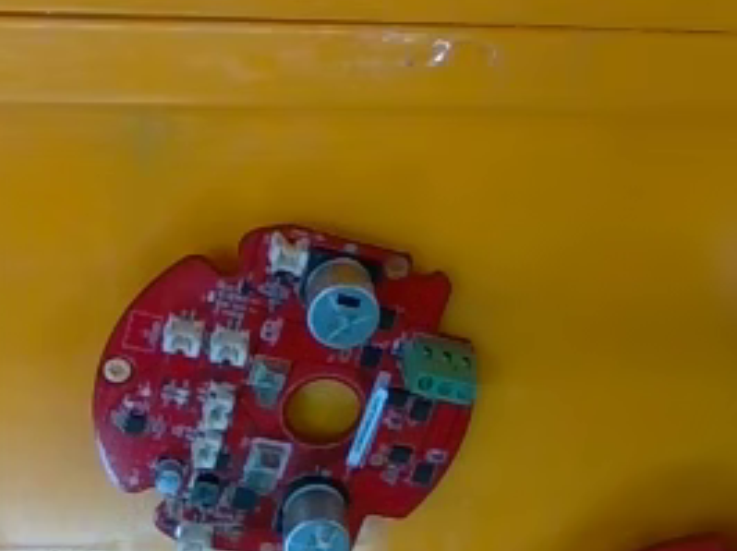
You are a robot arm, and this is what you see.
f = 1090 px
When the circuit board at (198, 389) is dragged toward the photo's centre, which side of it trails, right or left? left
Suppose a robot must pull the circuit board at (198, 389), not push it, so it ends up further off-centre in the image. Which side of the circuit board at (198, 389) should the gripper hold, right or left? left
